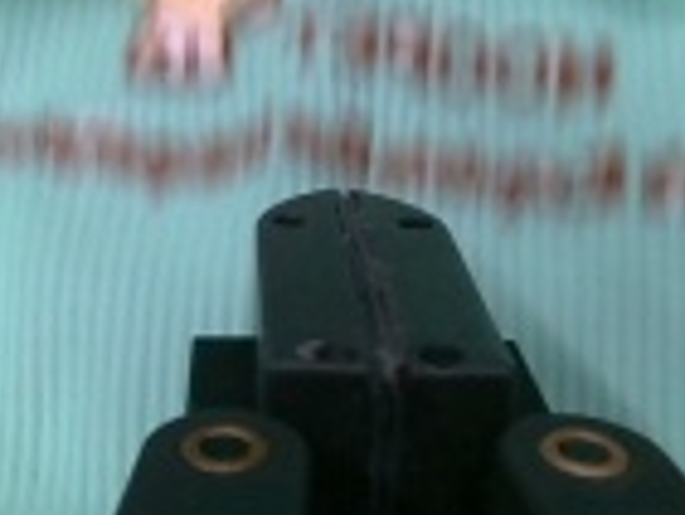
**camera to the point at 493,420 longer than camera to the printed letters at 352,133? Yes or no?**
no

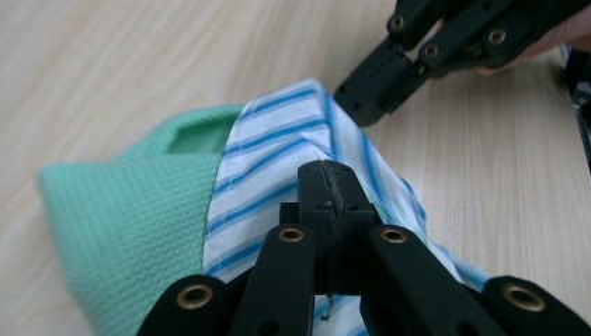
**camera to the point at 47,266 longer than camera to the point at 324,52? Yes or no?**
no

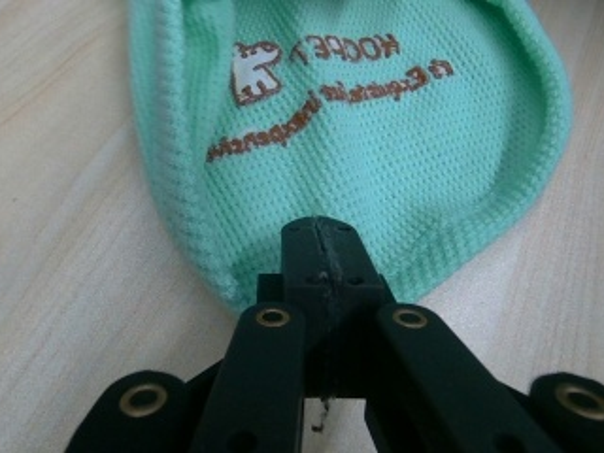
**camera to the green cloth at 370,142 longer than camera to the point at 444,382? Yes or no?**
yes

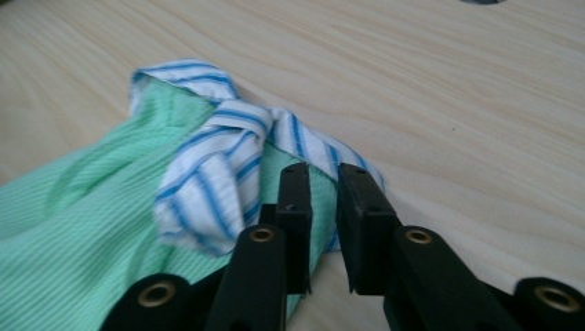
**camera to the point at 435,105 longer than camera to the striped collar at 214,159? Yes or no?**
yes

